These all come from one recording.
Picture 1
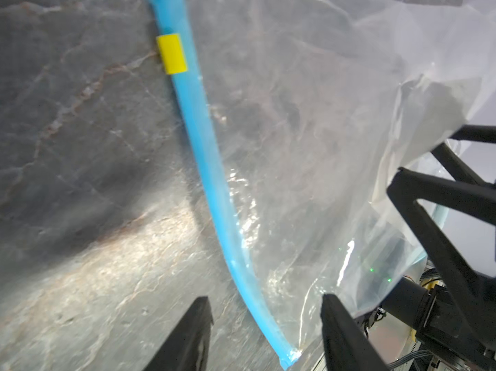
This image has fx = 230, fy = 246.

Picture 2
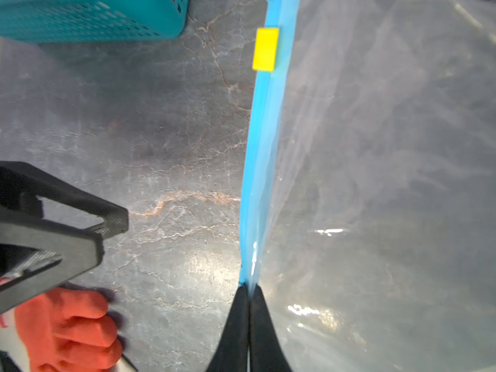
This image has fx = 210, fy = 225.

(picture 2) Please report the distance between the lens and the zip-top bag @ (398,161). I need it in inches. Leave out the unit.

6.2

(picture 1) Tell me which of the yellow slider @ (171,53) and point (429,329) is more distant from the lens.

point (429,329)

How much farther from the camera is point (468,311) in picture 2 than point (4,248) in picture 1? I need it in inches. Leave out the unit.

2.3

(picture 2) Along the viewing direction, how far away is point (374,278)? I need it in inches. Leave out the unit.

6.5

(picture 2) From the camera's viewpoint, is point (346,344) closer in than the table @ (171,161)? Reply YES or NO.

YES

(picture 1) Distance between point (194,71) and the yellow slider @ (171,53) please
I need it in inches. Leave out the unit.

0.5

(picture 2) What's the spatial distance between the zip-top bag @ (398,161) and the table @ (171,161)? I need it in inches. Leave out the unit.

8.2

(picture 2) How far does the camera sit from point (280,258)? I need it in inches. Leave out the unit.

7.5

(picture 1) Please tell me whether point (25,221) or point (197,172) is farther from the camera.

point (197,172)

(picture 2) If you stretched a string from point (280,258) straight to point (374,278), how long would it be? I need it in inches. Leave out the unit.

2.9

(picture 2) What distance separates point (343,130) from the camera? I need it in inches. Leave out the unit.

6.7

